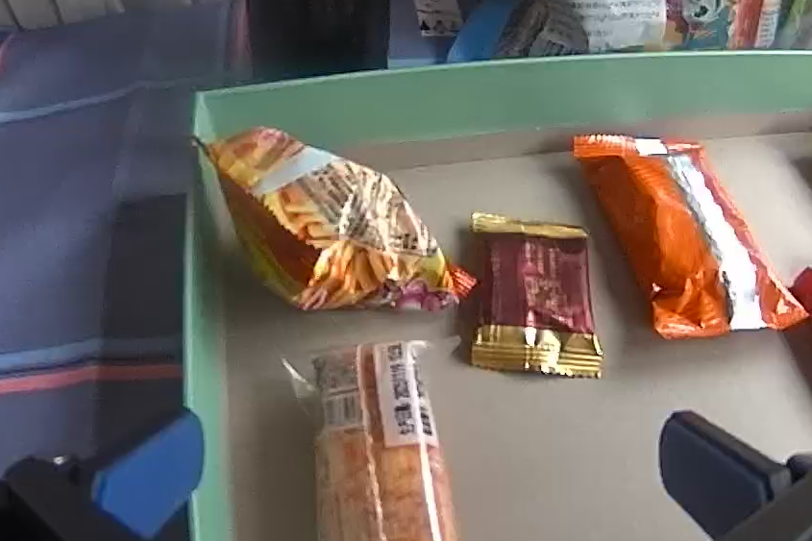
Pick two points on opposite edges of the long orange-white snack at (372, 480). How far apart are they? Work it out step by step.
True span ≈ 4.0 cm
Edge pixels: (314, 489), (446, 470)
Span in pixels = √((446 − 314)² + (489 − 470)²) = 133 px
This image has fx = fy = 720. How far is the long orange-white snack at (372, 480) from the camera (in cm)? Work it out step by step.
Distance from the camera = focal length × true span / span in pixels = 720 × 4.0 / 133 = 21.7 cm
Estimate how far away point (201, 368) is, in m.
0.21
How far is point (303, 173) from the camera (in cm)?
23.1
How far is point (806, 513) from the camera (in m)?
0.08
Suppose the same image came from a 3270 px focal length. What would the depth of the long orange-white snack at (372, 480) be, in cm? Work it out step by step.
Distance from the camera = focal length × true span / span in pixels = 3270 × 4.0 / 133 = 98.3 cm
